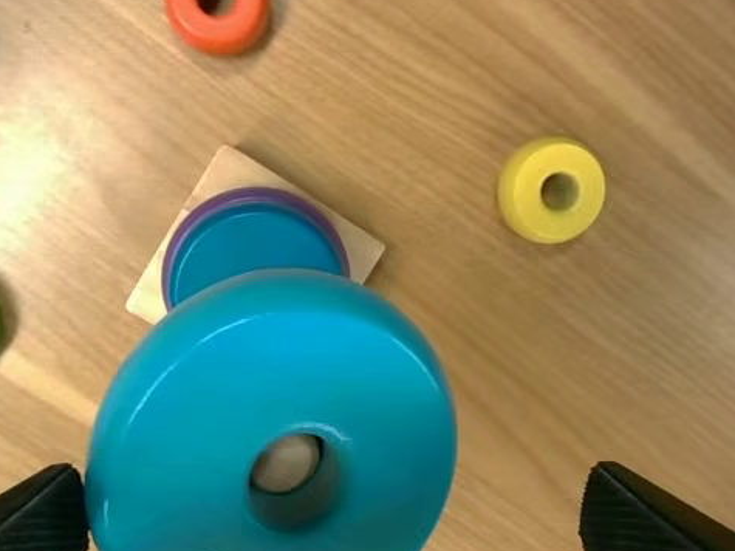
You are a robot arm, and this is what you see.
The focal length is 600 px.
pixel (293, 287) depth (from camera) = 9.0 centimetres
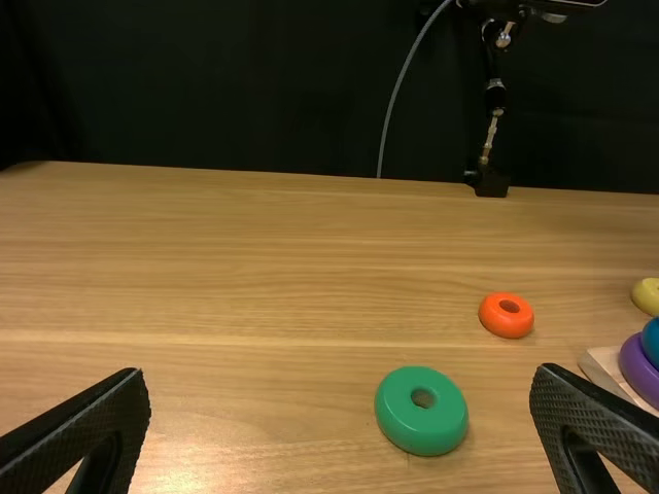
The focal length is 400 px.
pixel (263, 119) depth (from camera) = 66.8 centimetres
